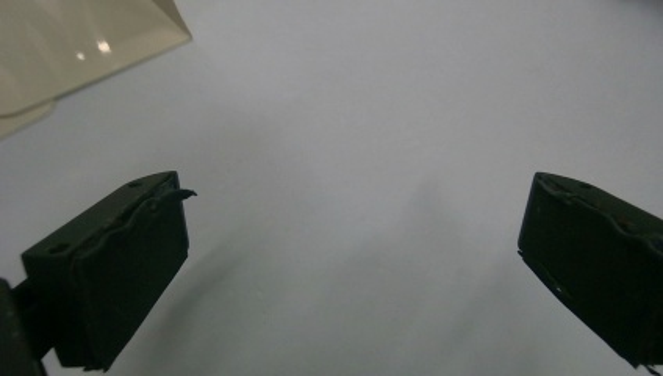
- Can you tell if the surface at (476, 86) is closer to the camera than the surface at (366, 209)? (yes/no)
- No
- Between the surface at (255, 267) and the surface at (75, 25), what's the distance? No need to be exact. Don't use digits.
- Fifteen centimetres
- Compared with the surface at (75, 25), is the surface at (619, 21) closer to the camera? (yes/no)
- No
- Between the surface at (465, 213) and the surface at (82, 88), what's the distance? No need to be exact. Don't use digits.
- Seventeen centimetres
- Given the surface at (255, 267) and the surface at (82, 88), return the one farther from the camera.
- The surface at (82, 88)
- what is distance of the surface at (465, 213) to the camera
No need to be exact. Don't use digits.
- Fourteen centimetres
- If you measured straight from the surface at (619, 21) to the surface at (366, 209) with a ruler, what would you get? No need to be exact. Don't use digits.
- Twenty-three centimetres
